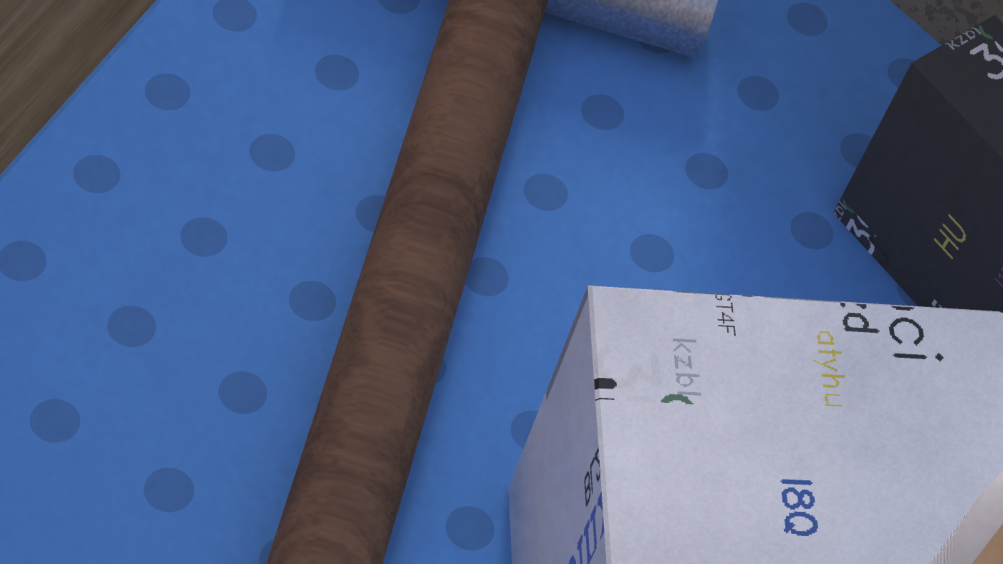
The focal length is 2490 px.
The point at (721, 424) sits 50.4 centimeters from the camera.
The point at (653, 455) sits 49.7 centimeters from the camera.
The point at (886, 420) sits 51.2 centimeters from the camera.
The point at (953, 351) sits 52.4 centimeters from the camera.
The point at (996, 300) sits 61.6 centimeters from the camera.
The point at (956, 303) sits 62.9 centimeters from the camera.
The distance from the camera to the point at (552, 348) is 61.7 centimeters.
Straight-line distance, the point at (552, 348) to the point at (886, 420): 12.5 centimeters.
